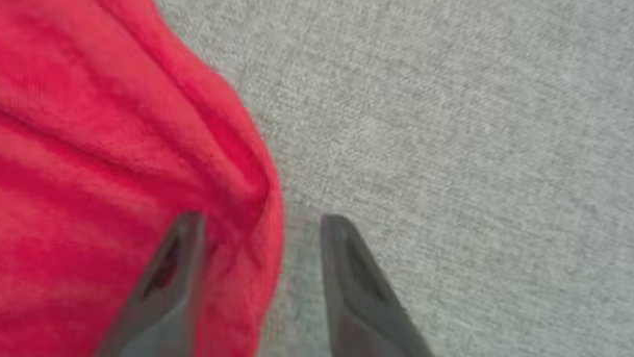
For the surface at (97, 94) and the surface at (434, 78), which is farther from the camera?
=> That would be the surface at (434, 78).
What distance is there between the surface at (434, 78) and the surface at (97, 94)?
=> I'd say 7 cm.
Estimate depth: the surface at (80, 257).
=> 10 cm.
